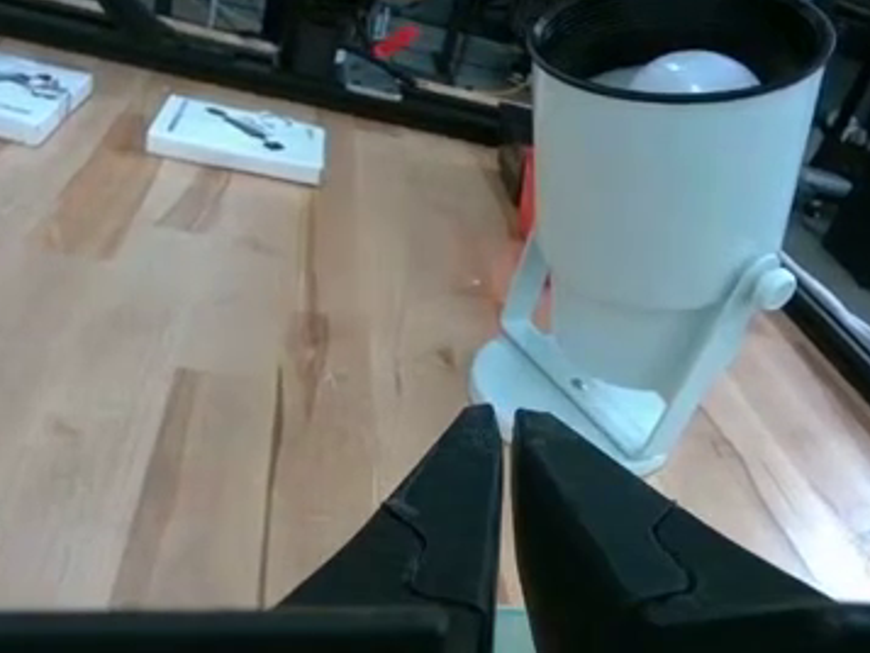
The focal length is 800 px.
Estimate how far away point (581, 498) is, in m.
0.077
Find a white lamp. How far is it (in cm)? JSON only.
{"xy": [673, 125], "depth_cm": 25.8}
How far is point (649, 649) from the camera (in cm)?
5.7
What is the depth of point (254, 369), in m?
0.358
